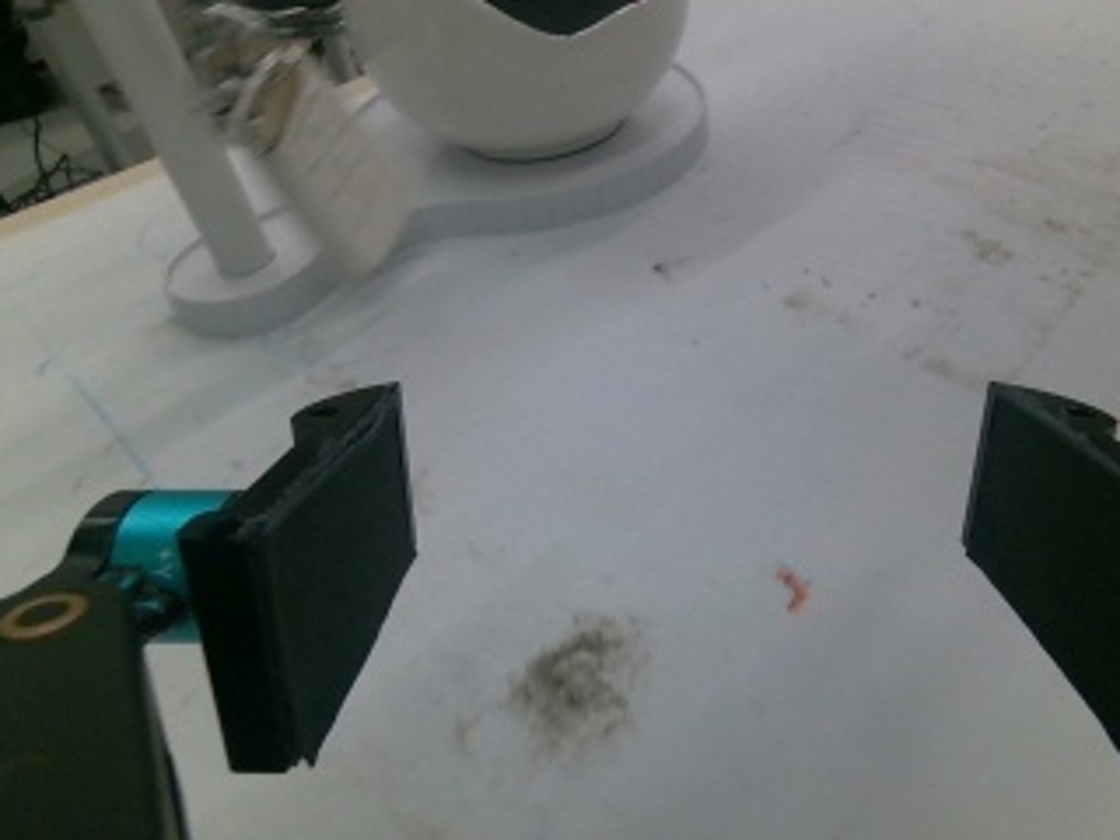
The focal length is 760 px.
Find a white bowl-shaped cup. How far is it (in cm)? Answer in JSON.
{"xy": [523, 92], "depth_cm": 27.6}
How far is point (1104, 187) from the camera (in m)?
0.300
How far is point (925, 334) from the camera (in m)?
0.244
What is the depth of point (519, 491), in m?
0.210
